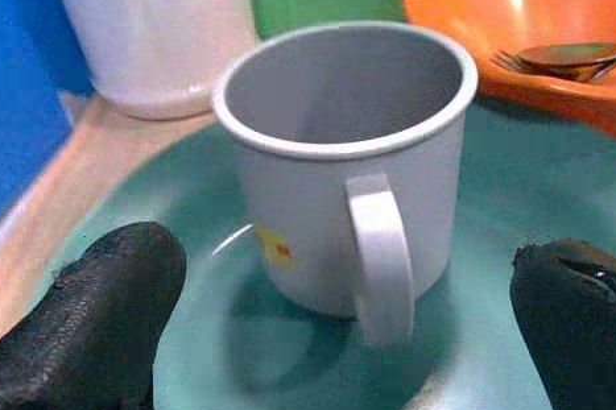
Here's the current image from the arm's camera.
Can u tell how long the mug is
Report lengths in centimetres. Leave out the unit. 10.1
What's the distance from my viewpoint to the mug? Report lengths in centimetres. Leave out the unit. 20.5
The mug: how wide? Report lengths in centimetres. Leave out the unit. 7.0
